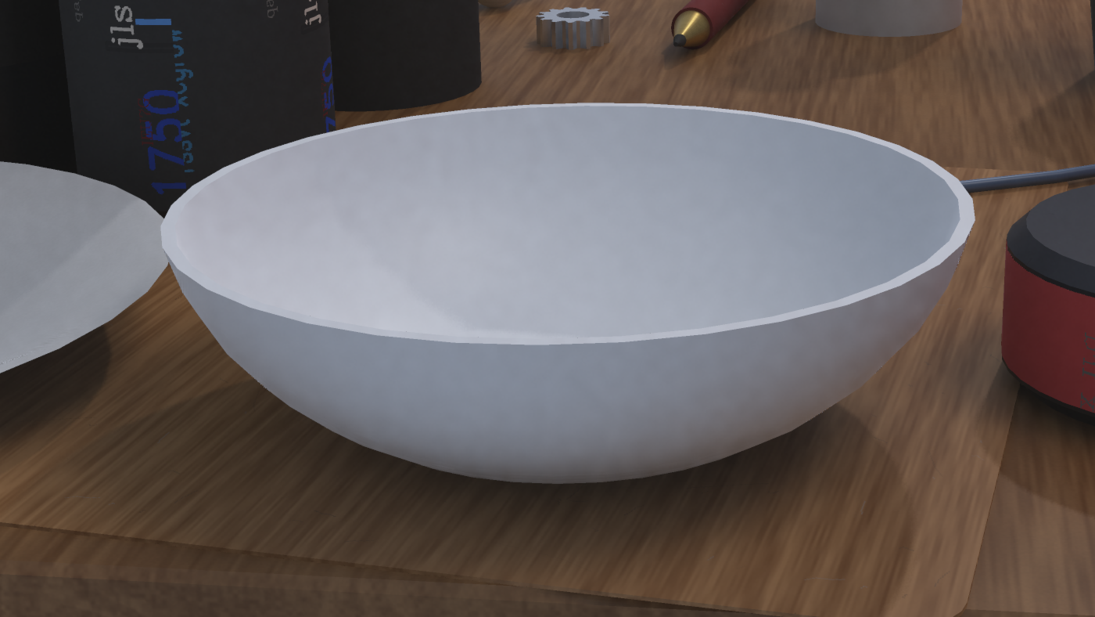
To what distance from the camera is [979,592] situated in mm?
376

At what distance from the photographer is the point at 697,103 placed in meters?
0.714

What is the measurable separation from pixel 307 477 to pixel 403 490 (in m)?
0.022

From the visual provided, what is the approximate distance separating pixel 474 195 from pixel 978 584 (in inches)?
7.23

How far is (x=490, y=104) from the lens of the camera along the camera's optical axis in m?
0.721

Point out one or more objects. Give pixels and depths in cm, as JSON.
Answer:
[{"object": "gear", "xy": [572, 28], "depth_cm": 79.4}]

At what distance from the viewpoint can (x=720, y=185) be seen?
1.667 ft

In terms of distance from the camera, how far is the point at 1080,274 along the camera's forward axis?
43.3cm

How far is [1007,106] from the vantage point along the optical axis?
0.699 metres

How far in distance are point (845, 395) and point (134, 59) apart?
0.254 m

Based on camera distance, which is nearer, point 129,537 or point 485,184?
point 129,537

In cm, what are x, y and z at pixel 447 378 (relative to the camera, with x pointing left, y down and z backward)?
(1.8, 1.2, -37.0)

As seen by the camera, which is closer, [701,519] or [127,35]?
[701,519]

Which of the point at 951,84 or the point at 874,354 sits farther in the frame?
the point at 951,84

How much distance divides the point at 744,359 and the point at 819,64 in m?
0.408

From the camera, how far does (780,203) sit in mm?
498

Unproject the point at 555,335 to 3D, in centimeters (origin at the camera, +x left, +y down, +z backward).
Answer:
(-0.2, 0.6, -49.1)

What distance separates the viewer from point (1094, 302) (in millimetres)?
429
